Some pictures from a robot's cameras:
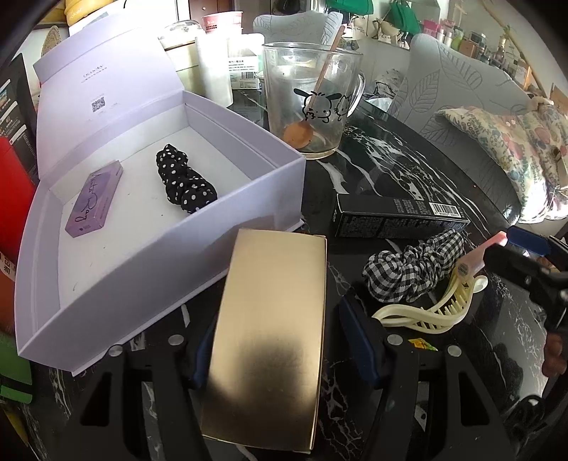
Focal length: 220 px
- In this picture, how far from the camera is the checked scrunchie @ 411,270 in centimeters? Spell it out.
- ten centimetres
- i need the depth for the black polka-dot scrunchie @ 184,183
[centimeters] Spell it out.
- fifteen centimetres
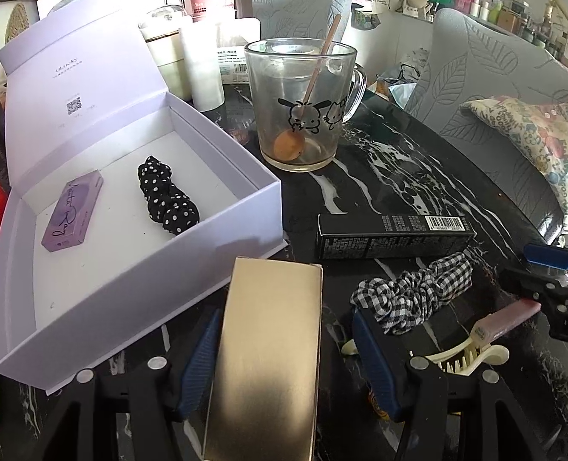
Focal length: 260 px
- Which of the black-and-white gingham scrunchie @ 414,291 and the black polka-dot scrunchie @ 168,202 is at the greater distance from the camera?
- the black polka-dot scrunchie
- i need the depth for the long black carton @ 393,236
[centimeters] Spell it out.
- fifteen centimetres
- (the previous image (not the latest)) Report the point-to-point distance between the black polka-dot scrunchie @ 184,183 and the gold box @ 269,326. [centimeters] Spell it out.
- twelve centimetres
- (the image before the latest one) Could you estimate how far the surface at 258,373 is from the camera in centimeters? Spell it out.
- seven centimetres
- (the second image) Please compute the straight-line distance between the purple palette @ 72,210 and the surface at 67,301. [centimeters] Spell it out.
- nine centimetres
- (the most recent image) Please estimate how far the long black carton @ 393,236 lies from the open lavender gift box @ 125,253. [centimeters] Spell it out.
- nineteen centimetres
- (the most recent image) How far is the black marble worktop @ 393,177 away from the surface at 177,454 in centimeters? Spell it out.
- twenty-five centimetres
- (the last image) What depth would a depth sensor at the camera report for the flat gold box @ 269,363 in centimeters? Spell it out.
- ten centimetres
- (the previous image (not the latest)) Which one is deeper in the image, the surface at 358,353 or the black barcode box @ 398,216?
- the black barcode box @ 398,216
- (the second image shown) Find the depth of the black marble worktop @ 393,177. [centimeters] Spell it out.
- twenty-three centimetres
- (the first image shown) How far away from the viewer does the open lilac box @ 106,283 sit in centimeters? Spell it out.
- seven centimetres
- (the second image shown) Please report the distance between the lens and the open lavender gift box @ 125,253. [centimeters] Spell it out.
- eighteen centimetres
